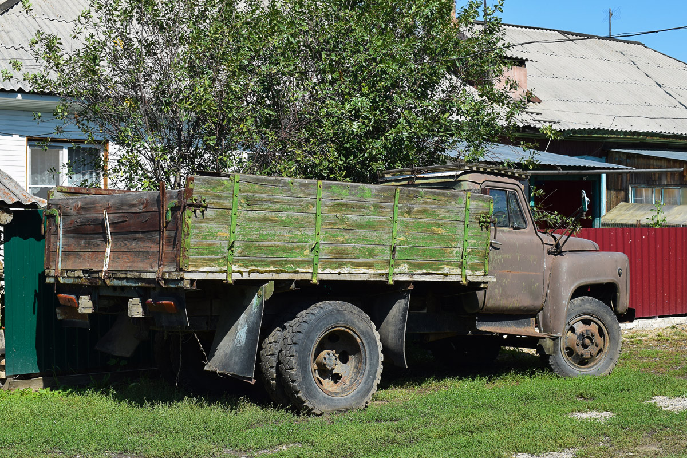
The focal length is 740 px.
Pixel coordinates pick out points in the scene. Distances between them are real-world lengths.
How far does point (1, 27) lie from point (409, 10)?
7.75 m

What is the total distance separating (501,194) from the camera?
826 cm

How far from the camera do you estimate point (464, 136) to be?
10.1 metres

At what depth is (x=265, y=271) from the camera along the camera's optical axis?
6.26m

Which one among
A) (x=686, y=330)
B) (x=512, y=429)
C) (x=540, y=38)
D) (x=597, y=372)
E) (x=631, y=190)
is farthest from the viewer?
(x=540, y=38)

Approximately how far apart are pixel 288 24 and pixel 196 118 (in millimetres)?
1676

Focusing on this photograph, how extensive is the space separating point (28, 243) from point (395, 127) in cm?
452

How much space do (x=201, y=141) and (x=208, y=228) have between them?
4.06 metres

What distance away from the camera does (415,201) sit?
23.6 feet

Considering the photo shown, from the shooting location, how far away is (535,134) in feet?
58.2

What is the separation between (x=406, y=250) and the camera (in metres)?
7.11

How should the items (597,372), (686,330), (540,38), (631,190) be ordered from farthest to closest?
1. (540,38)
2. (631,190)
3. (686,330)
4. (597,372)

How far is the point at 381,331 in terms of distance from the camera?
7402 mm

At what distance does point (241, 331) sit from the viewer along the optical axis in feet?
20.7

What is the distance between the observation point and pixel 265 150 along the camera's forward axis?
9.52 meters

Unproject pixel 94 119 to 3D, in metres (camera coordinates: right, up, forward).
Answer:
(-3.28, 1.45, 9.77)

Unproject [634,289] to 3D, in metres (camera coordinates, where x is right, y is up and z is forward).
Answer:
(5.15, -1.08, 13.13)

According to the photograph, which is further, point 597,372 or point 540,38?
point 540,38

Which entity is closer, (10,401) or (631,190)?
(10,401)

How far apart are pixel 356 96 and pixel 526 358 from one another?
435cm

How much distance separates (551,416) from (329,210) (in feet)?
8.78

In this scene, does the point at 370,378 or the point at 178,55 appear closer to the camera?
the point at 370,378

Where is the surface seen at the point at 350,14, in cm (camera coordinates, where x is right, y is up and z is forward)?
(9, 278, 959)
